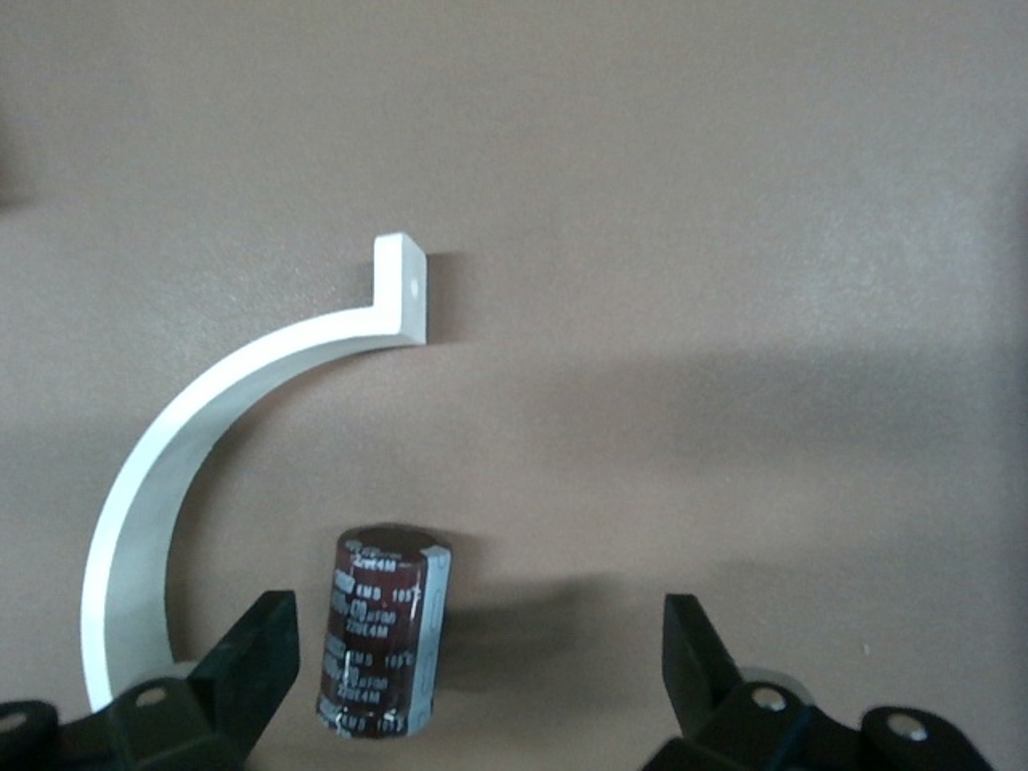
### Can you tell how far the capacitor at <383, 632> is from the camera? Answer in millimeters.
149 millimeters.

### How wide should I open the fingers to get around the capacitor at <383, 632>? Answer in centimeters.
3 centimeters.

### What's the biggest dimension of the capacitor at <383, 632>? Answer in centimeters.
5 centimeters.

